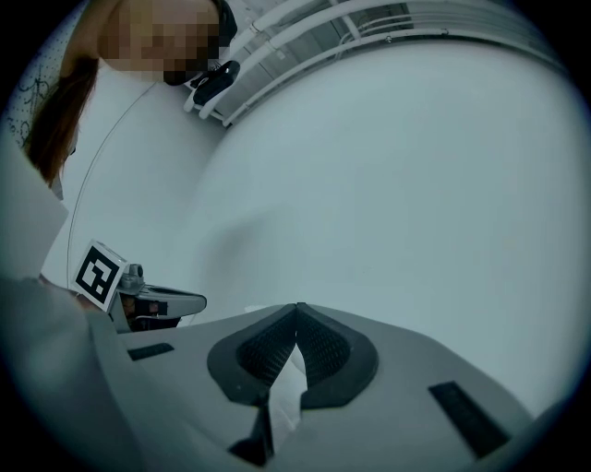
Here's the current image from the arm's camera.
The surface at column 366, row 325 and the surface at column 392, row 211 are 5.6 inches apart.
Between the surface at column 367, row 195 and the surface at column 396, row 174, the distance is 2.1 inches.
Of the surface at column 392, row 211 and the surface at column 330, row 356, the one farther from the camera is the surface at column 392, row 211.
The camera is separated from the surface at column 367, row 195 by 6.8 inches.
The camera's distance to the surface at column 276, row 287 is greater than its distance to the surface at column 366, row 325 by 5.6 inches.
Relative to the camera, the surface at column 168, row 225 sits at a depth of 30.7 inches.
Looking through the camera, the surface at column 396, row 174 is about 6.2 inches away.
